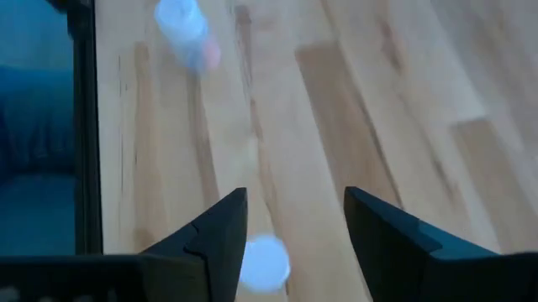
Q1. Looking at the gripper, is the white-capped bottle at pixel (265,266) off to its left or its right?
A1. left

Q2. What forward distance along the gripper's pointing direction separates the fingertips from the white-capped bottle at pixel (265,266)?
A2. approximately 5.5 centimeters

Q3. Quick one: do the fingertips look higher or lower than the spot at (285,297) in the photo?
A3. higher

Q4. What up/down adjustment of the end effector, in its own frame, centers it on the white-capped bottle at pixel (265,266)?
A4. 8.7 centimeters down

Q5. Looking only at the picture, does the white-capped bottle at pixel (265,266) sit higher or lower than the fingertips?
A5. lower

